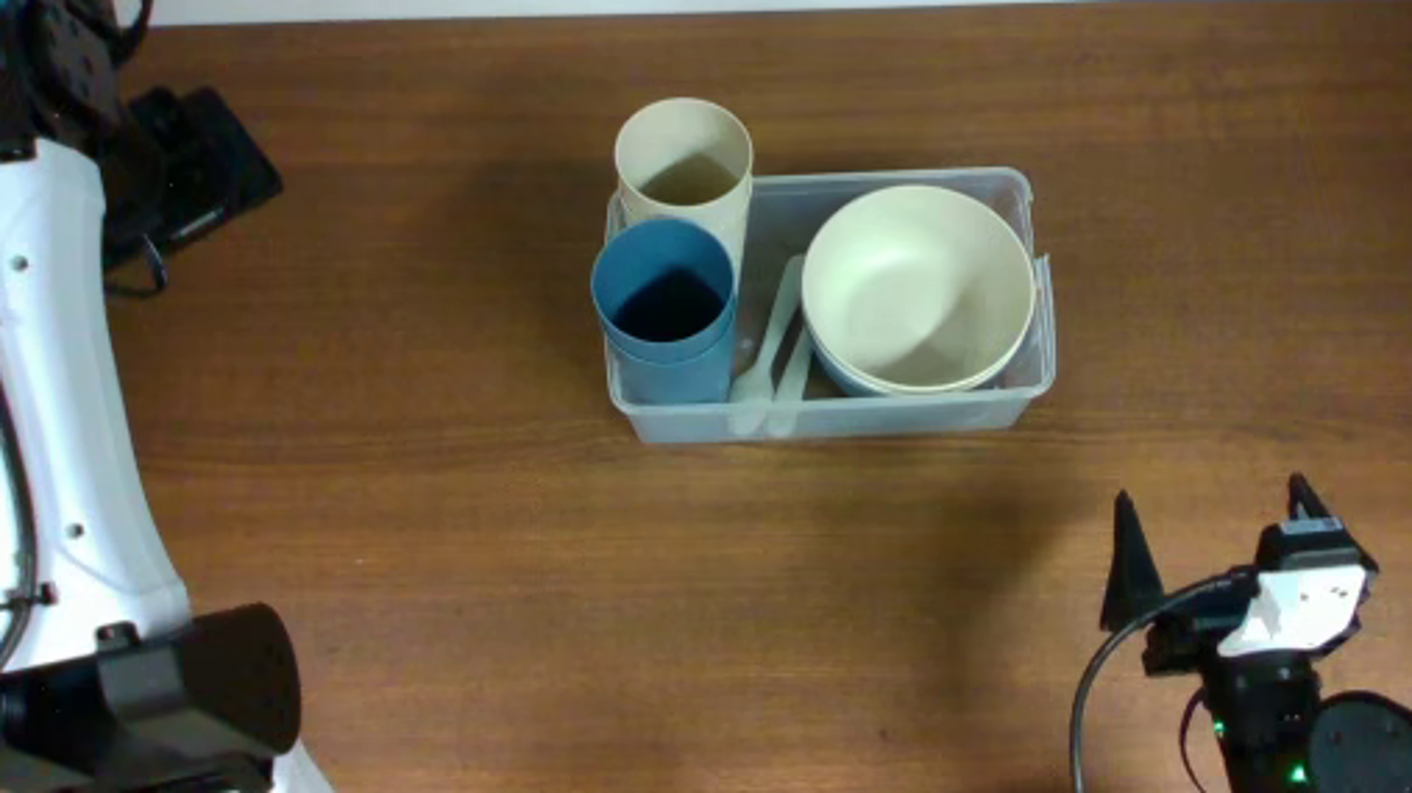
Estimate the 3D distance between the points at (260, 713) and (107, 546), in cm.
9.5
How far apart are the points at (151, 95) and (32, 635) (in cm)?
30.2
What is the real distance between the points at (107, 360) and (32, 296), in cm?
4.3
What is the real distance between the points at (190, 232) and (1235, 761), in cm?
59.5
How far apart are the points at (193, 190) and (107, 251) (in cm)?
4.9
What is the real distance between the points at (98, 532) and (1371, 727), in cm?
53.5
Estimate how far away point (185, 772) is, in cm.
49.5
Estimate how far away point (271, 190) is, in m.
0.648
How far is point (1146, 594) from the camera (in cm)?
68.0
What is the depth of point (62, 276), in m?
0.444
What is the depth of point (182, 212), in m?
0.614
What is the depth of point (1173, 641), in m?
0.673
